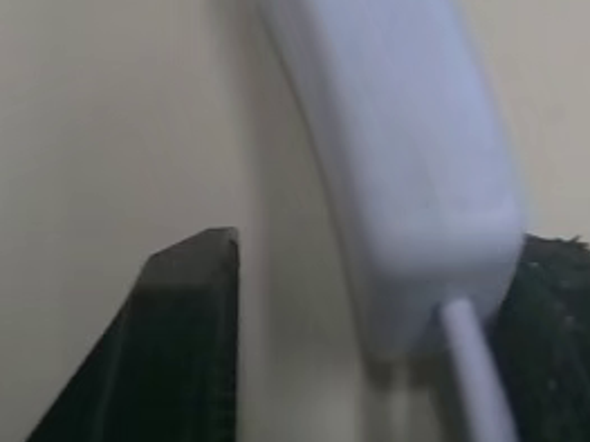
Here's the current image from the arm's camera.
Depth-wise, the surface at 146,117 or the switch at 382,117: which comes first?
The switch at 382,117
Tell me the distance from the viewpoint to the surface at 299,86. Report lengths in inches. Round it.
Approximately 4 in
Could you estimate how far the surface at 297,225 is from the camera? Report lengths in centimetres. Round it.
Approximately 11 cm
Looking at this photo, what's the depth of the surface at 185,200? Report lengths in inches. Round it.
Approximately 4 in
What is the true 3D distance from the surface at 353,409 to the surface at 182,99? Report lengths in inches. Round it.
Approximately 2 in
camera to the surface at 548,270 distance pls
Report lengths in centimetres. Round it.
Approximately 8 cm
